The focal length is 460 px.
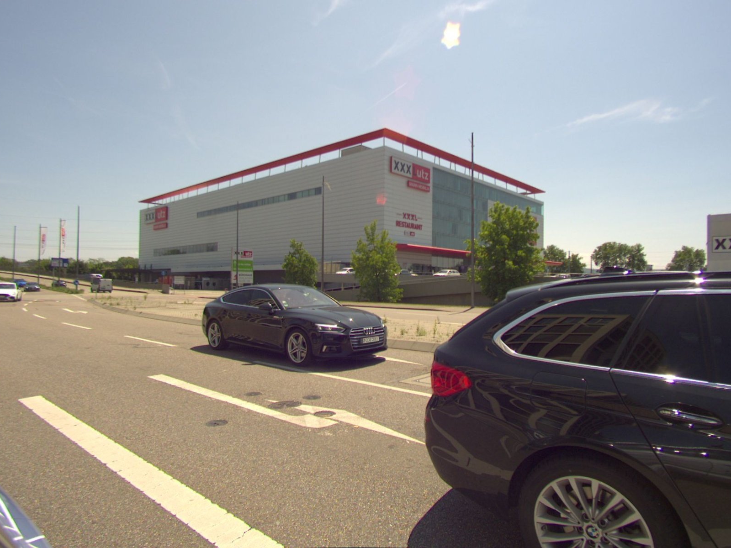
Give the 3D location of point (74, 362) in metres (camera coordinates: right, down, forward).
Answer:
(-5.24, 1.56, 8.16)

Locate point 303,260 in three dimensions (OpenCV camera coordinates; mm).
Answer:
(-6799, -1411, 50115)

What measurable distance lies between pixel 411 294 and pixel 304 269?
13.3m

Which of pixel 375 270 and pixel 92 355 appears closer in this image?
pixel 92 355

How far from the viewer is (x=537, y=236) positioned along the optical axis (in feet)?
108

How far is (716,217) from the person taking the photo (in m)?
30.4

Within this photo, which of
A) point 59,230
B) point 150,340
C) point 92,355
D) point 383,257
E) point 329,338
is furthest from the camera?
point 59,230

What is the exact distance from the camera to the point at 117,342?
36.2 feet

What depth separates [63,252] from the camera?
73.4m

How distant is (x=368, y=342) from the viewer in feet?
25.2

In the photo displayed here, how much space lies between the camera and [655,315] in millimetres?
2097

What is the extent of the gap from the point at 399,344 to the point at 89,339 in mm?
8039

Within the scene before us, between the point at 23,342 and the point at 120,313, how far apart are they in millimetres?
11481

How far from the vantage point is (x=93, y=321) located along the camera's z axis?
703 inches

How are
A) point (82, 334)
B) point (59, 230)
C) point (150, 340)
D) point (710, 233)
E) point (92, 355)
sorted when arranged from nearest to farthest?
point (92, 355) < point (150, 340) < point (82, 334) < point (710, 233) < point (59, 230)

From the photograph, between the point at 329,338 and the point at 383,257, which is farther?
the point at 383,257

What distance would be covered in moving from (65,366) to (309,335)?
4347 millimetres

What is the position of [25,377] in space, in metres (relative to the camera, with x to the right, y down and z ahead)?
(-5.23, 1.55, 6.96)

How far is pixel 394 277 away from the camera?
43.6 m

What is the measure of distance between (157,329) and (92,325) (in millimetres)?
3417

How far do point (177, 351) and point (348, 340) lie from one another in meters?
4.26

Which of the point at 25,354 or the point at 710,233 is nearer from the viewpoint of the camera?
the point at 25,354

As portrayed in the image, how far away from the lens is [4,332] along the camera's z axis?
13522mm
